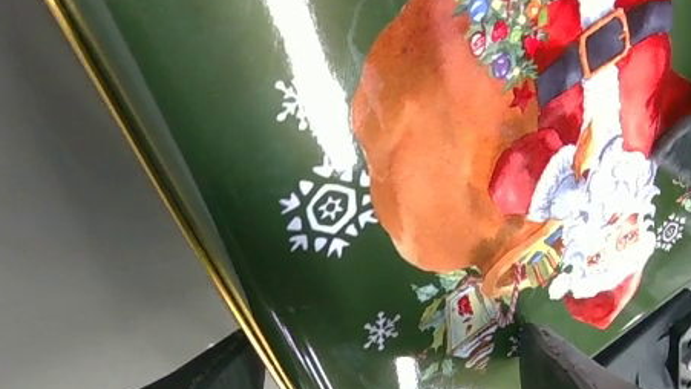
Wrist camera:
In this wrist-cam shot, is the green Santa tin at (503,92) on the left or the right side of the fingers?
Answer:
right
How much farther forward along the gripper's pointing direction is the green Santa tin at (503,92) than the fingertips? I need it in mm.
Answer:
16
